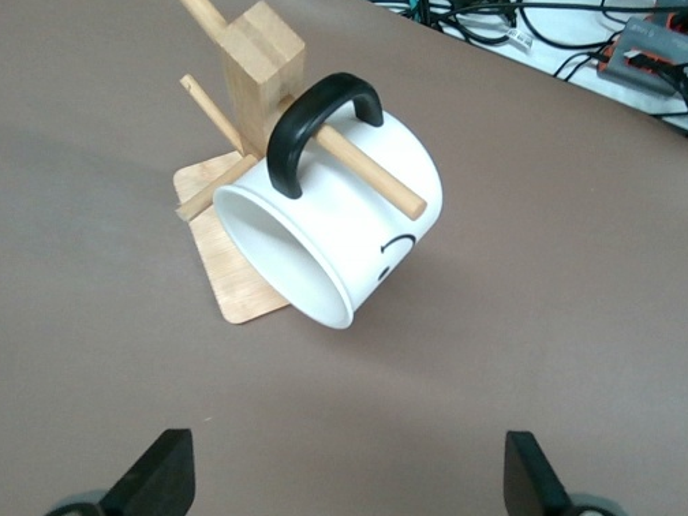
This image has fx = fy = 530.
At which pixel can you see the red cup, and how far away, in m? I don't see the red cup anywhere in the frame.
